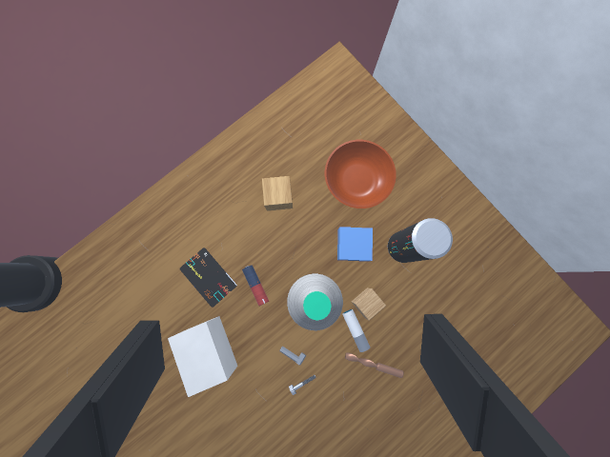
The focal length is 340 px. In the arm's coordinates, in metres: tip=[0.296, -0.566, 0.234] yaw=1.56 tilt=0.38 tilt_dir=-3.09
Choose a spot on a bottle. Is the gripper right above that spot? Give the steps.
Bottle: at (315, 302)
Spot straight below the gripper: (299, 296)
Gap right in the picture ≈ 0.017 m
Gap up in the picture ≈ -0.005 m
Picture right, in the arm's axes = (cos(yaw), sin(yaw)) = (cos(1.56), sin(1.56)) = (0.011, 1.000)
Picture up, in the arm's axes = (-sin(yaw), cos(yaw)) = (-1.000, 0.011)
Move = gap right × picture right + gap up × picture up = 0.017 × (0.011, 1.000) + (-0.005) × (-1.000, 0.011) = (0.005, 0.017) m
Goal = tip + move = (0.296, -0.566) + (0.005, 0.017) = (0.301, -0.549) m
Distance to move = √(0.005² + 0.017²) = 0.018 m
Lined up (within 0.02 m)? 0.018 < 0.02, so yes
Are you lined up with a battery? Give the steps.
Battery: at (255, 285)
Spot straight below the gripper: (299, 296)
Gap right in the picture ≈ -0.070 m
Gap up in the picture ≈ 0.010 m
Picture right, in the arm's axes = (cos(yaw), sin(yaw)) = (cos(1.56), sin(1.56)) = (0.011, 1.000)
Picture up, in the arm's axes = (-sin(yaw), cos(yaw)) = (-1.000, 0.011)
Move = gap right × picture right + gap up × picture up = -0.070 × (0.011, 1.000) + 0.010 × (-1.000, 0.011) = (-0.011, -0.070) m
Goal = tip + move = (0.296, -0.566) + (-0.011, -0.070) = (0.285, -0.636) m
Distance to move = √((-0.011)² + (-0.070)²) = 0.071 m
Lined up (within 0.02 m)? 0.071 ≥ 0.02, so no
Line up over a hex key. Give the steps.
Hex key: at (293, 355)
Spot straight below the gripper: (299, 296)
Gap right in the picture ≈ -0.013 m
Gap up in the picture ≈ -0.101 m
Picture right, in the arm's axes = (cos(yaw), sin(yaw)) = (cos(1.56), sin(1.56)) = (0.011, 1.000)
Picture up, in the arm's axes = (-sin(yaw), cos(yaw)) = (-1.000, 0.011)
Move = gap right × picture right + gap up × picture up = -0.013 × (0.011, 1.000) + (-0.101) × (-1.000, 0.011) = (0.101, -0.014) m
Goal = tip + move = (0.296, -0.566) + (0.101, -0.014) = (0.397, -0.580) m
Distance to move = √(0.101² + (-0.014)²) = 0.102 m
Lined up before the move (within 0.02 m)? 0.102 ≥ 0.02, so no
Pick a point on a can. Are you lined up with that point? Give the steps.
Can: at (420, 242)
Spot straight below the gripper: (299, 296)
Gap right in the picture ≈ 0.156 m
Gap up in the picture ≈ 0.064 m
Picture right, in the arm's axes = (cos(yaw), sin(yaw)) = (cos(1.56), sin(1.56)) = (0.011, 1.000)
Picture up, in the arm's axes = (-sin(yaw), cos(yaw)) = (-1.000, 0.011)
Move = gap right × picture right + gap up × picture up = 0.156 × (0.011, 1.000) + 0.064 × (-1.000, 0.011) = (-0.062, 0.157) m
Goal = tip + move = (0.296, -0.566) + (-0.062, 0.157) = (0.234, -0.409) m
Distance to move = √((-0.062)² + 0.157²) = 0.169 m
Lined up (within 0.02 m)? 0.169 ≥ 0.02, so no
